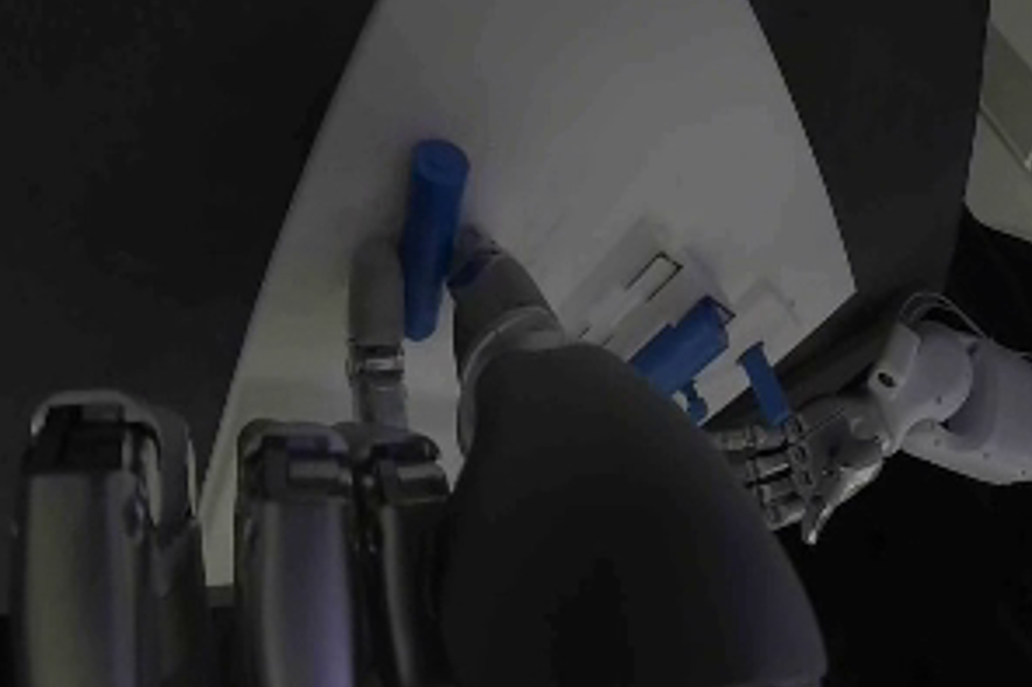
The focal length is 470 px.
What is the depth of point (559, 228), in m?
0.150
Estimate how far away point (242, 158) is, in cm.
9.9
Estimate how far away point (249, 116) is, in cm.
9.3
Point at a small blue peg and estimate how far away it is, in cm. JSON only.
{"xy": [434, 190], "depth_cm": 10.8}
